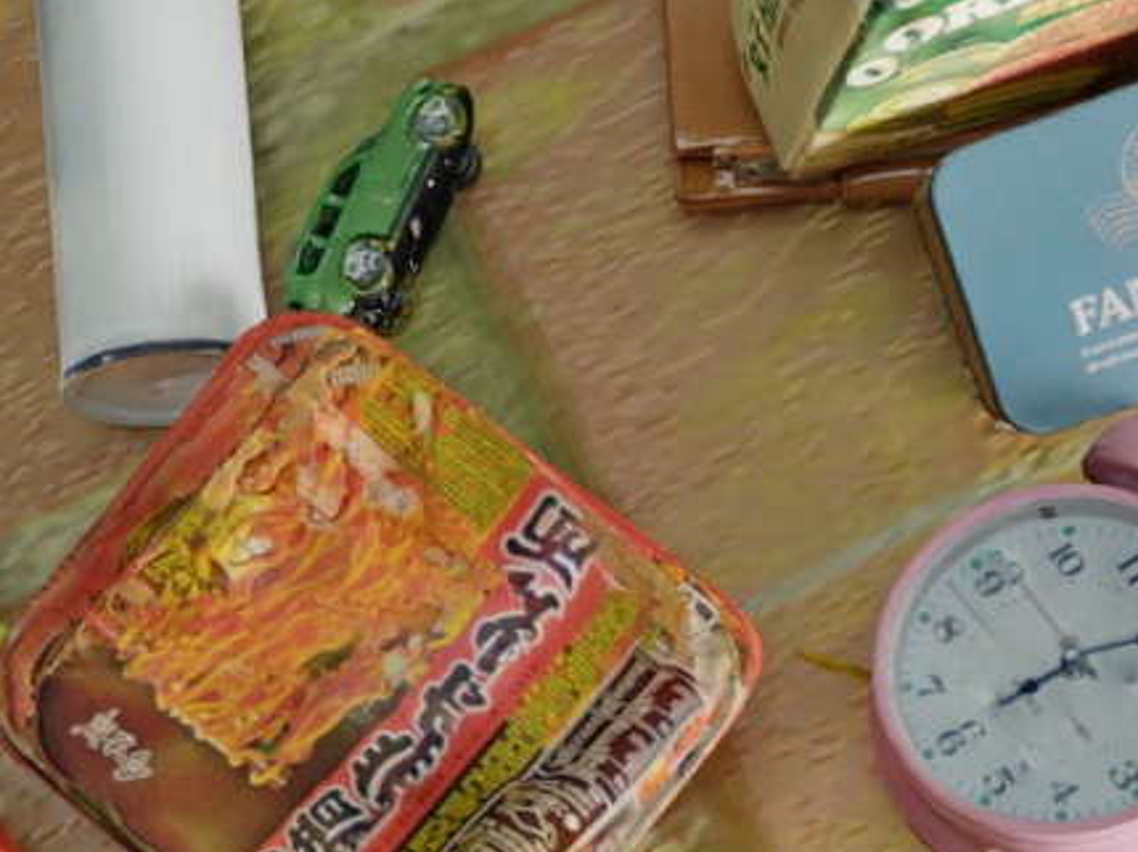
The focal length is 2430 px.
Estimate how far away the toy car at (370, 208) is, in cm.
75.7
